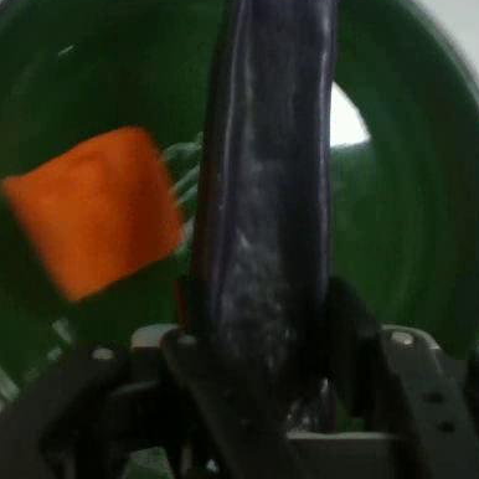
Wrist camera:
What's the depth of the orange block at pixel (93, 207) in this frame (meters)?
around 0.247 m
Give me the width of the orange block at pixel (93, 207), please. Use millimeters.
around 51 mm
